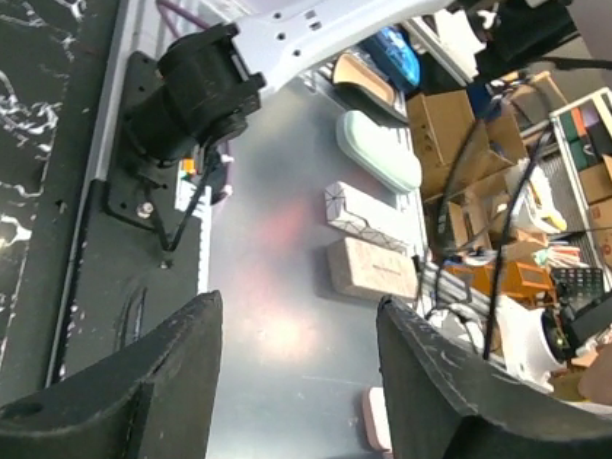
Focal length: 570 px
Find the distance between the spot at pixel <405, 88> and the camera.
approximately 1123 millimetres
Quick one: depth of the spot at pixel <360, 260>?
approximately 719 millimetres
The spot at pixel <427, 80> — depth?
approximately 1547 millimetres
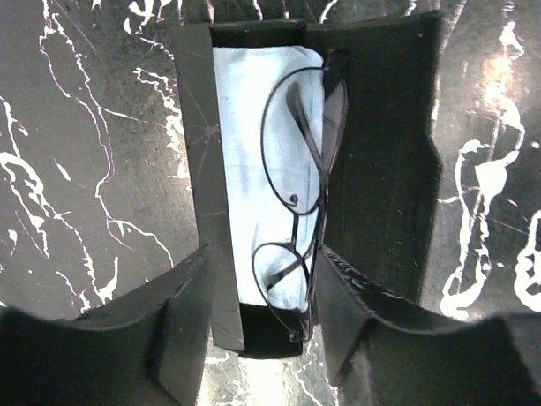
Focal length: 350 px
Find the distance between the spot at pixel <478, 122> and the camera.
approximately 159 millimetres
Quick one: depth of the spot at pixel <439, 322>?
approximately 68 millimetres
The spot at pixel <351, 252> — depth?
approximately 178 millimetres
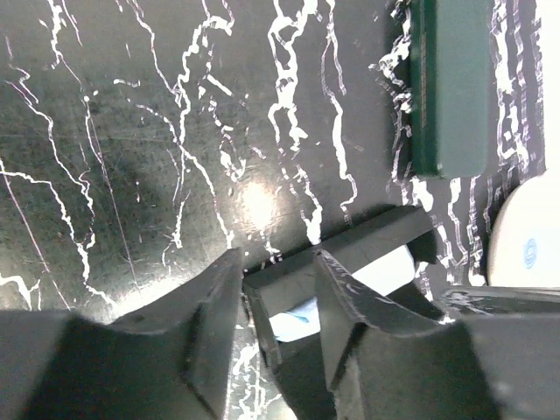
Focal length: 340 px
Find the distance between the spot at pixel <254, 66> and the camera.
approximately 218 millimetres
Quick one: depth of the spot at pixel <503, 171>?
approximately 391 millimetres
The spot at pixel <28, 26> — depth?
approximately 158 millimetres
